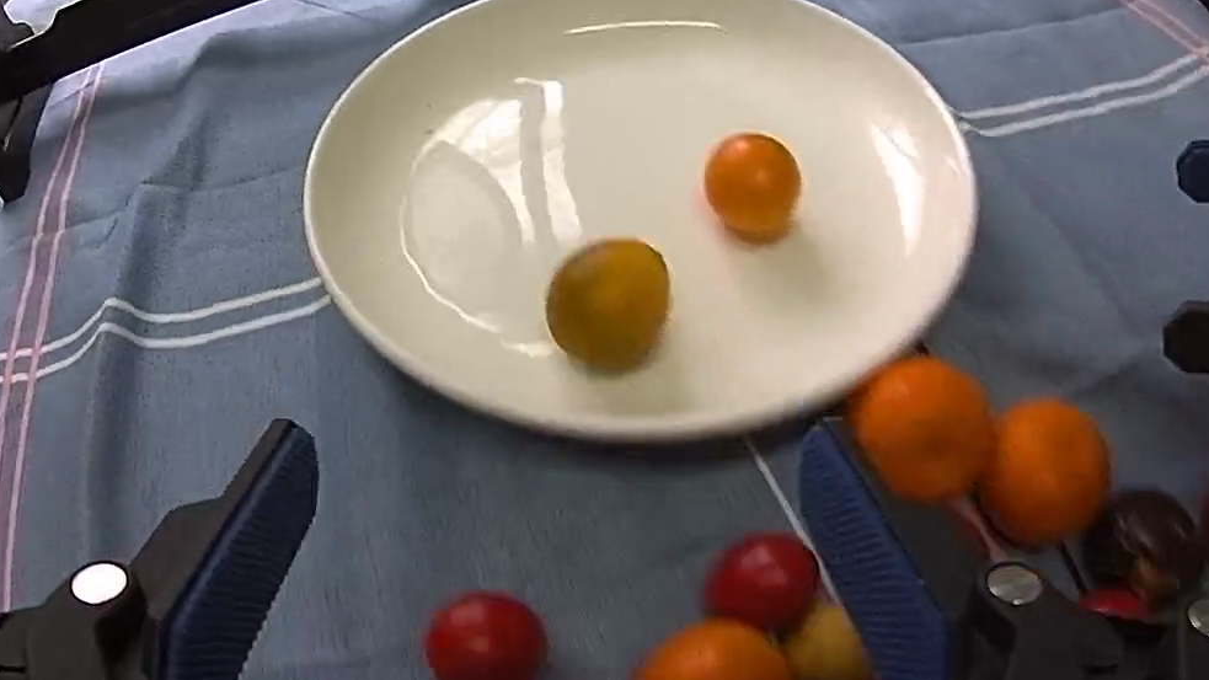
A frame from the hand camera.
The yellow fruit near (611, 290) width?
3.7 cm.

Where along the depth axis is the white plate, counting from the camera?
33.3 cm.

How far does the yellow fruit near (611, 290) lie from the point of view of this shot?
22.2 cm.

